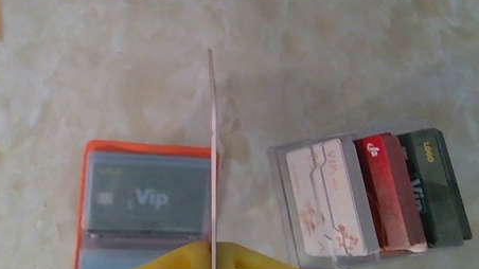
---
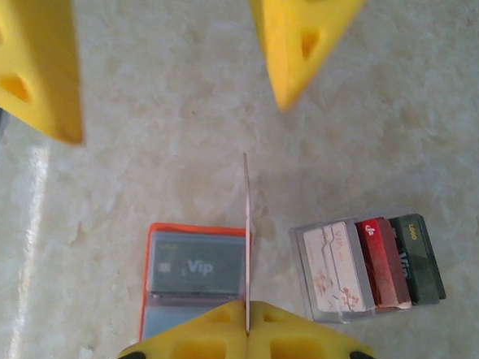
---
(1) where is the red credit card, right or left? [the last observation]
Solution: right
